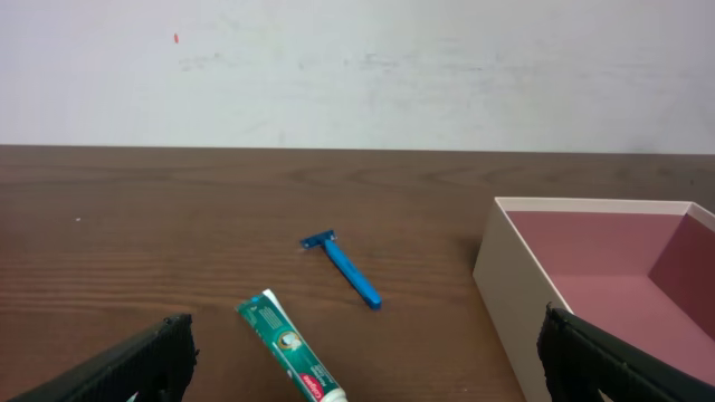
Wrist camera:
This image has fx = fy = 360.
> Work out how far the gripper fingertips are from the toothpaste tube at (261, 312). I need it in m. Answer in a sentence.
The distance separating the toothpaste tube from the fingertips is 0.225 metres.
